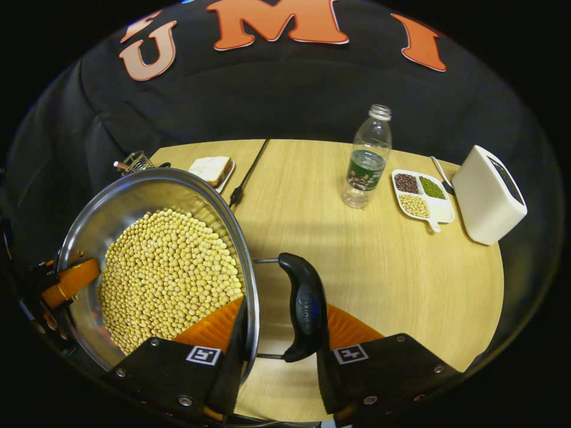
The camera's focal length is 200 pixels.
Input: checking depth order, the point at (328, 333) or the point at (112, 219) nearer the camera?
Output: point at (328, 333)
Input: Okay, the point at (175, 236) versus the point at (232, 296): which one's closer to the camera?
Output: point at (232, 296)
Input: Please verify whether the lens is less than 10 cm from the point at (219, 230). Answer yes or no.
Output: no
